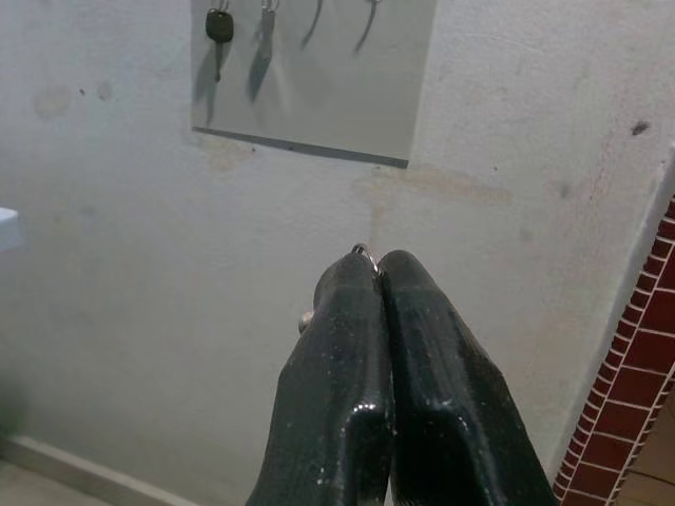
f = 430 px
Please estimate how far the point at x=301, y=148 lies from the point at x=224, y=229. In meters, please. Answer in JSON. -> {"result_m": 0.165}
So how far away from us is the point at x=557, y=439 in this picture, in meters? Answer in JSON. -> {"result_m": 0.542}
Estimate the distance from the camera to the point at x=587, y=225. In meters, please. Answer in JSON. -> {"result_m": 0.456}
farther from camera: the point at x=70, y=129 or the point at x=301, y=148? Answer in JSON. -> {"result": "point at x=70, y=129"}
So how far away from us is the point at x=151, y=100 in this picture, in meters? Answer in JSON. -> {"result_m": 0.561}
I'd like to know which is nearer the camera: the point at x=224, y=229 or the point at x=257, y=79. Answer in JSON. -> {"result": "point at x=257, y=79"}
How far is the point at x=257, y=79 located from the point at x=587, y=225, in meters? Answer in JSON. -> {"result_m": 0.405}
